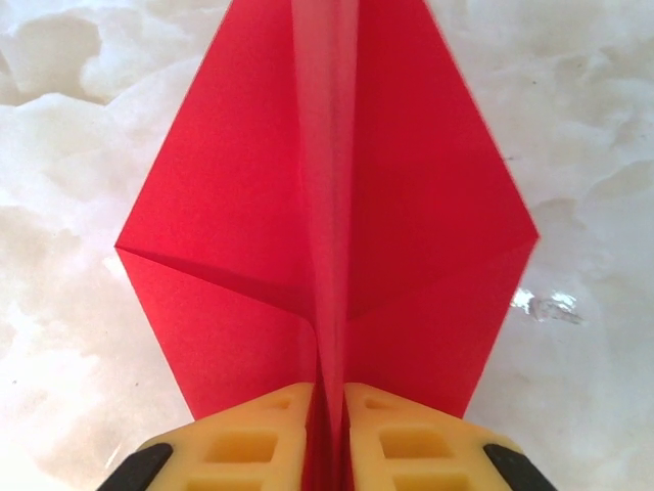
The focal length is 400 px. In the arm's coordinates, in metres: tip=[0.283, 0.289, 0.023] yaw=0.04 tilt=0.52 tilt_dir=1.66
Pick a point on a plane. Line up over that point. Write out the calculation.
Plane: at (408, 225)
Spot straight below the gripper: (330, 401)
Gap right in the image ≈ 0.020 m
Gap up in the image ≈ 0.042 m
Image right, in the arm's axes = (cos(yaw), sin(yaw)) = (cos(0.04), sin(0.04)) = (0.999, 0.040)
Image up, in the arm's axes = (-sin(yaw), cos(yaw)) = (-0.040, 0.999)
Move = gap right × image right + gap up × image up = 0.020 × (0.999, 0.040) + 0.042 × (-0.040, 0.999) = (0.018, 0.043) m
Target = tip + move = (0.283, 0.289) + (0.018, 0.043) = (0.301, 0.332) m
Length of the move = √(0.018² + 0.043²) = 0.047 m
Already lined up (within 0.02 m)? 0.047 ≥ 0.02, so no
